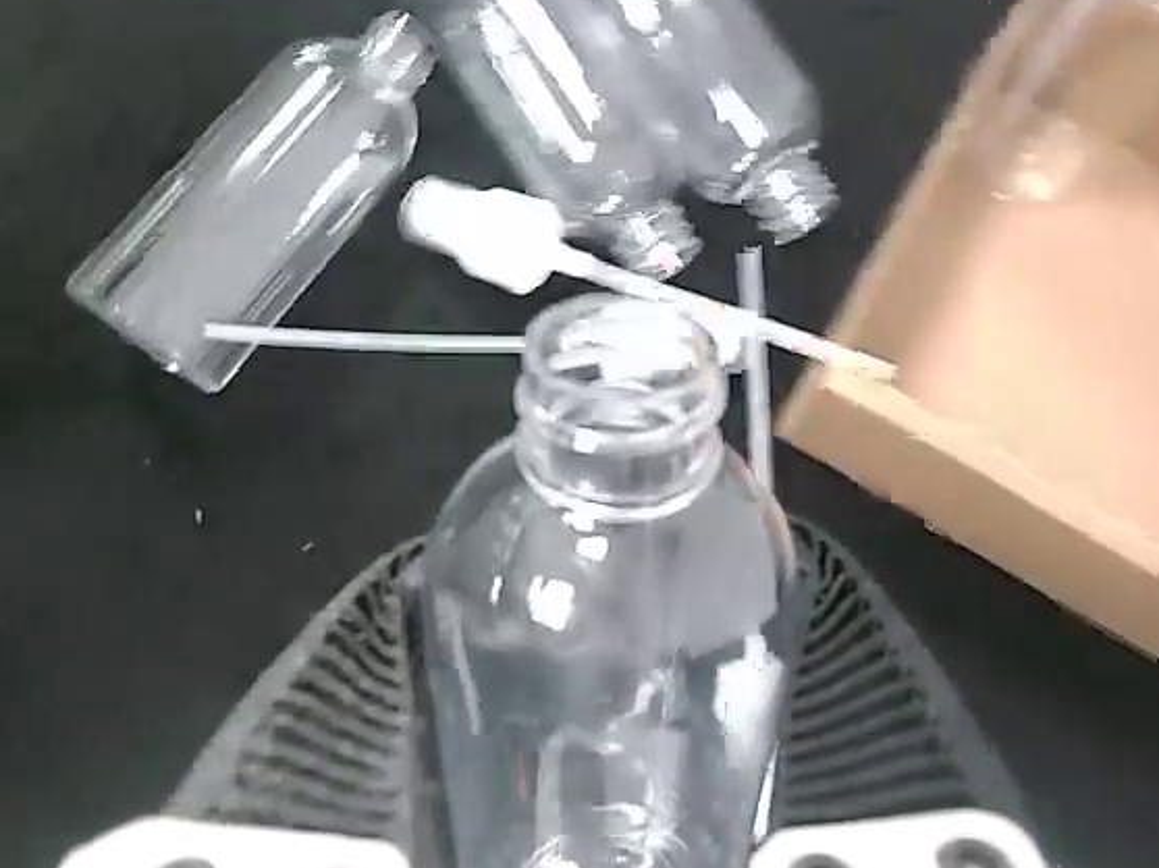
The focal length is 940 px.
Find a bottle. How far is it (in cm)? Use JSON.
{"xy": [239, 227], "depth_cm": 24.0}
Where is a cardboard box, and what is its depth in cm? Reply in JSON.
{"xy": [1089, 289], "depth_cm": 28.5}
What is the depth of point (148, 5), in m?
0.279
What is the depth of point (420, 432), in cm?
25.3
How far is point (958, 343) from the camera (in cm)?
27.8
